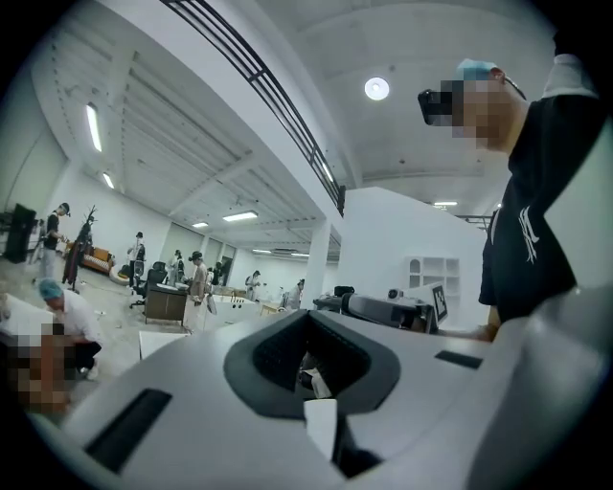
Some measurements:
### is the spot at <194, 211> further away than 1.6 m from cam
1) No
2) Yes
2

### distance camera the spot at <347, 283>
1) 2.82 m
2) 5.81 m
1

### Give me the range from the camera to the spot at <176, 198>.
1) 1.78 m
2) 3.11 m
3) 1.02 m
2

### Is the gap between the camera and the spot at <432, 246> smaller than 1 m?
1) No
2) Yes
1

